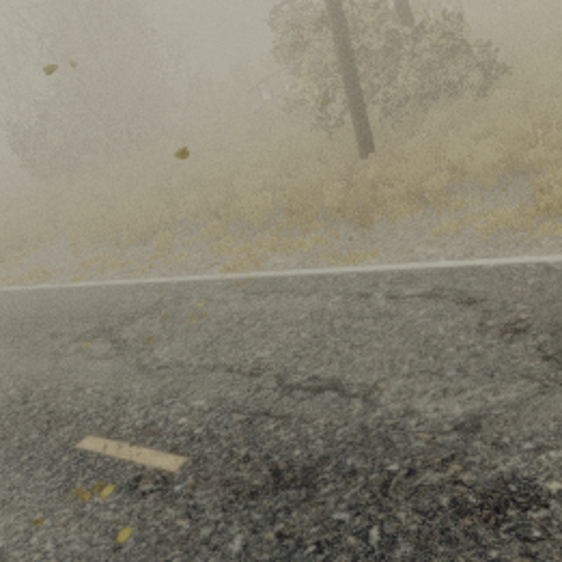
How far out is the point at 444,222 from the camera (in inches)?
353

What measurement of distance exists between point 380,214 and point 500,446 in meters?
6.09

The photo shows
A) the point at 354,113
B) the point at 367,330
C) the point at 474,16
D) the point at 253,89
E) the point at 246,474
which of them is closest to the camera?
the point at 246,474

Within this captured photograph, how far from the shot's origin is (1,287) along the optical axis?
1474 cm

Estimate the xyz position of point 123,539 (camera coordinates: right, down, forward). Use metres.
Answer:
(-1.14, 1.88, 4.80)

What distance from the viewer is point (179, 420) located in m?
6.14

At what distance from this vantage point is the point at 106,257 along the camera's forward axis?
543 inches

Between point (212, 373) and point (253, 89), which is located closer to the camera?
point (212, 373)

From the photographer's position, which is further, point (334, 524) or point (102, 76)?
point (102, 76)

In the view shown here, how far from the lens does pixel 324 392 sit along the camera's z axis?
5718 millimetres

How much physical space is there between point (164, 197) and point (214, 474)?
12336 millimetres

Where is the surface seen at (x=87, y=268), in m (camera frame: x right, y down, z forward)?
(-3.94, -0.22, 13.85)

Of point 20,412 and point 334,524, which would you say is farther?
point 20,412

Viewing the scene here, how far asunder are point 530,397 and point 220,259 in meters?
7.11

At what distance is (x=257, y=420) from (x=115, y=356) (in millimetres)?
3139

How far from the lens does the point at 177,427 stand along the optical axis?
6.04 m

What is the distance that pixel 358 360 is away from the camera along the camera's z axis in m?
6.04

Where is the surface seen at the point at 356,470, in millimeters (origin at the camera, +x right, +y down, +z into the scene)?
(508, 1302, 4615)

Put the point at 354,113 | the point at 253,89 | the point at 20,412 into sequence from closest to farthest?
the point at 20,412 < the point at 354,113 < the point at 253,89

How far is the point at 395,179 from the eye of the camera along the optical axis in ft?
36.8

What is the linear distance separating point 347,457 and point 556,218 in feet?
14.8

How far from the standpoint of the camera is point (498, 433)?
4474 mm

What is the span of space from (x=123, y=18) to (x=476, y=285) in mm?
22845
